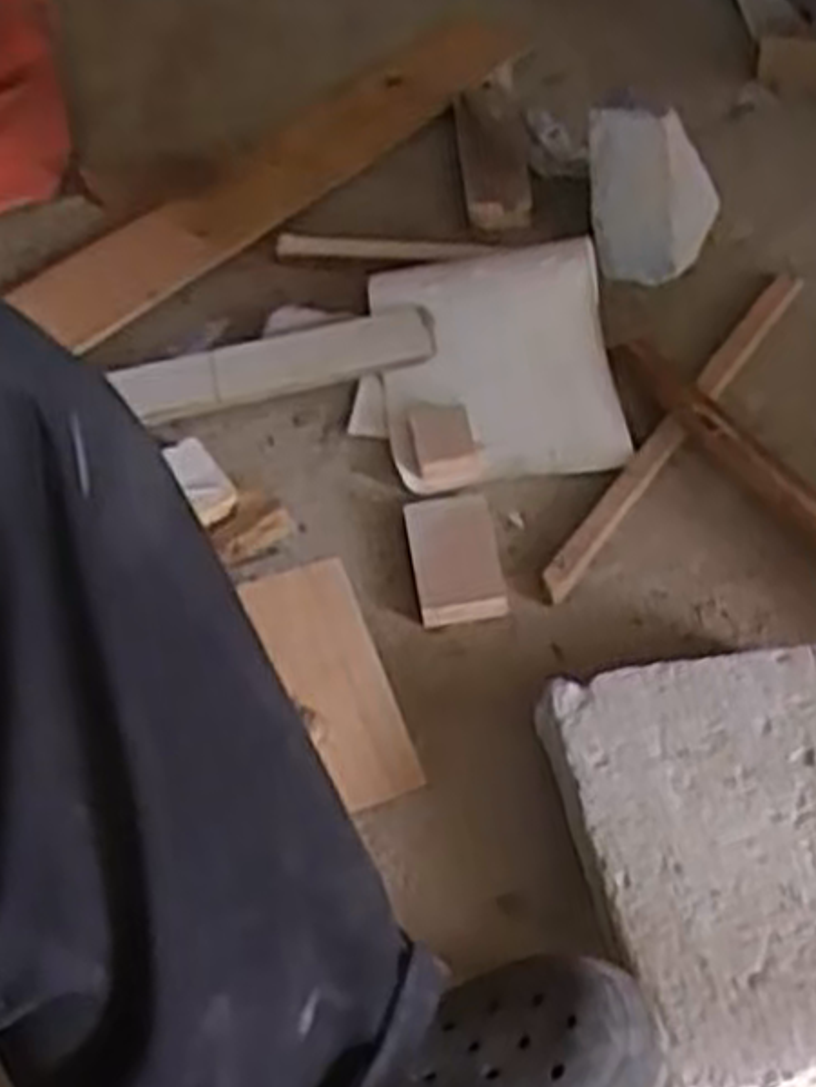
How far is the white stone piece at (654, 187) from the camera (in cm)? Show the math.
Edge pixels: (646, 110), (646, 288)
True size ≈ 14.0 cm
Size in the image = 288 - 110 = 178 px
Focal length ≈ 1380 px
Depth = focal length × true size / size in the image = 1380 × 14.0 / 178 = 108.5 cm
